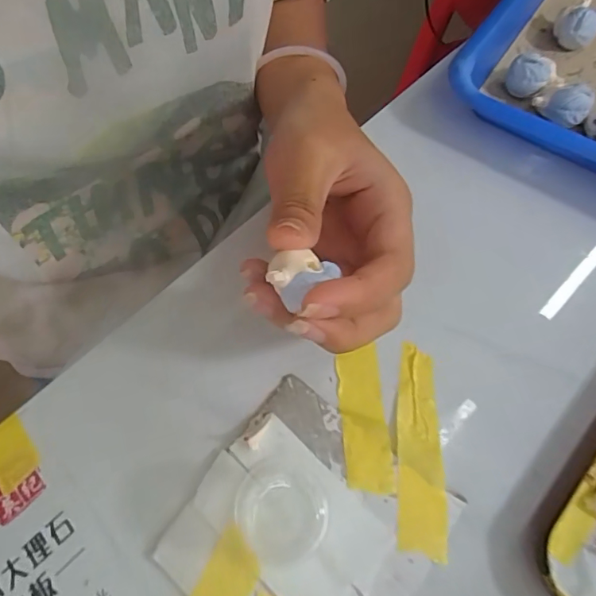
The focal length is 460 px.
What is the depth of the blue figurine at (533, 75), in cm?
27.3
